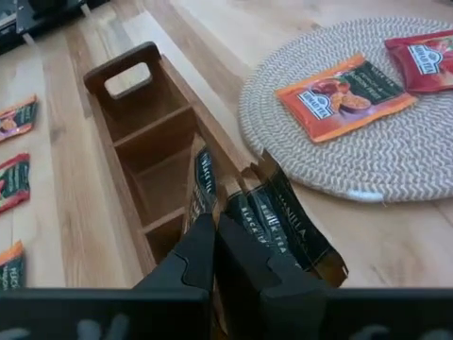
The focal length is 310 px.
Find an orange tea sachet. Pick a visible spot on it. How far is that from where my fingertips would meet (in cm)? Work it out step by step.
Where the fingertips would meet: pixel (213, 224), depth ≈ 10.9 cm
Orange tea sachet: pixel (350, 94), depth ≈ 23.1 cm
Ahead = object depth - fingertip depth = 23.1 - 10.9 = 12.2 cm
Right of the fingertips ≈ 11.6 cm
Down from the fingertips ≈ -7.7 cm
Total distance = √(ahead² + right² + down²) = √(12.2² + 11.6² + (-7.7)²) = 18.5 cm
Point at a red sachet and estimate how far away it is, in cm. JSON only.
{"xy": [439, 58], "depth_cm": 22.4}
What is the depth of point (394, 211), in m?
0.18
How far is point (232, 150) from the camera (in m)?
0.18
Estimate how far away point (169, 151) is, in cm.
24.3
